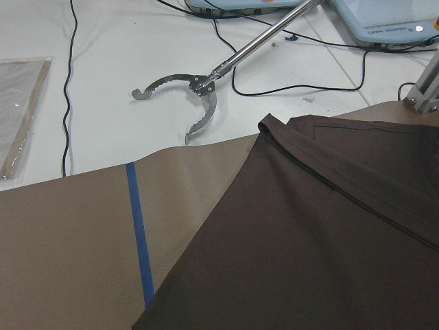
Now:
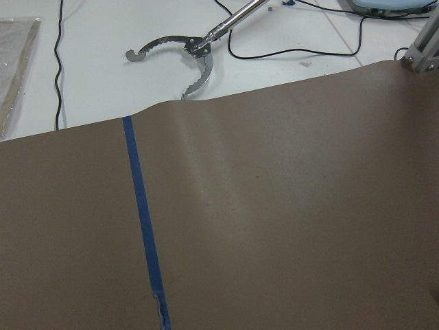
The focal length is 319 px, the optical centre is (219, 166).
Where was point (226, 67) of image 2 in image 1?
[230, 104]
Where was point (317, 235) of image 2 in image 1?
[320, 288]
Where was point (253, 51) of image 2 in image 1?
[257, 88]
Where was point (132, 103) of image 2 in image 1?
[138, 142]
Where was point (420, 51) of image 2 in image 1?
[422, 93]
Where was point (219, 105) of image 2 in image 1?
[221, 150]
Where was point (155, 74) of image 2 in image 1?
[160, 112]
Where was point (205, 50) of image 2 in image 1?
[209, 88]
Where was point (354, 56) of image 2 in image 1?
[358, 91]
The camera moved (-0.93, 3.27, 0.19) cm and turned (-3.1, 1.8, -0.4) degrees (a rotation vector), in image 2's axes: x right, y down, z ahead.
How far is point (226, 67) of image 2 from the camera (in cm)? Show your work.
Match in image 1: (230, 104)
Lens distortion: small
Corrected for the turn = (230, 104) rotated by (3.1, -1.8, 0.4) degrees = (221, 86)
Disparity in y = 86 - 67 = 19 px
Pixels from centre = 86 - 166 = -80 px
Depth = (focal length · move down - pixels from centre · move ahead) / disparity = (319 · 3.27 - (-80) · 0.19) / 19 = (1043.13 - (-15.2)) / 19 = 1058.33 / 19 = 55.7 cm
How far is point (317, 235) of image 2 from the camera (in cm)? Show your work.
Match in image 1: (320, 288)
Lens distortion: small
Corrected for the turn = (320, 288) rotated by (3.1, -1.8, 0.4) degrees = (307, 268)
Disparity in y = 268 - 235 = 33 px
Pixels from centre = 268 - 166 = 102 px
Depth = (focal length · move down - pixels from centre · move ahead) / disparity = (319 · 3.27 - 102 · 0.19) / 33 = (1043.13 - 19.38) / 33 = 1023.75 / 33 = 31.0 cm
